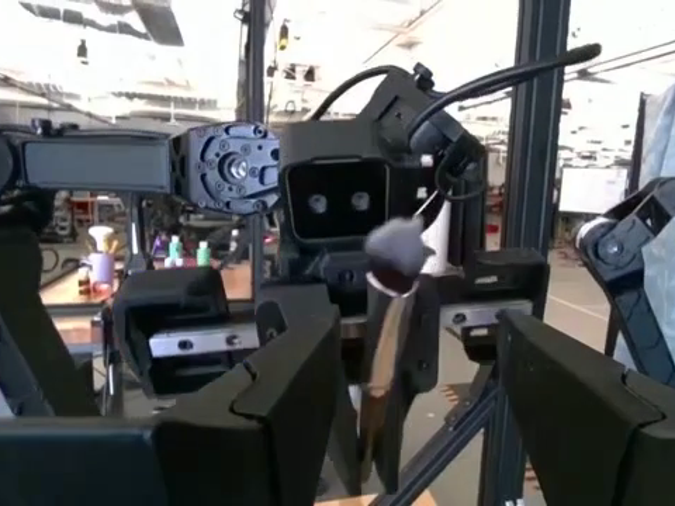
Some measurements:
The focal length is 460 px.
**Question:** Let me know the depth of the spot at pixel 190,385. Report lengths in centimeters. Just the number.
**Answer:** 21.2

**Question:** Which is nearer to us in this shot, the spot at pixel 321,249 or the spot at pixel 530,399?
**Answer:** spot at pixel 530,399

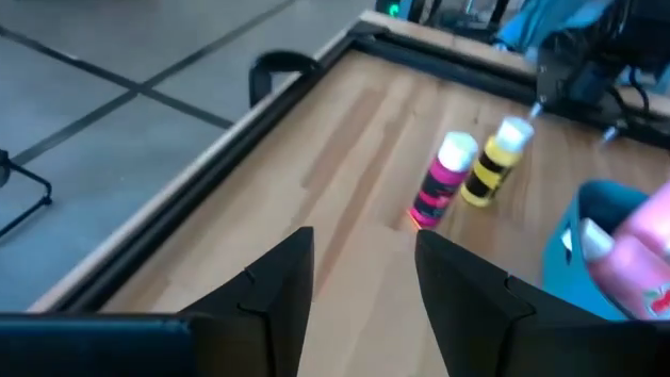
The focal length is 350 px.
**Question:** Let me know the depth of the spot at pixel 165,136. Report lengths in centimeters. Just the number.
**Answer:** 158.1

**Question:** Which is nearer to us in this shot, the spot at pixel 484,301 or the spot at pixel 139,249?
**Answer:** spot at pixel 484,301

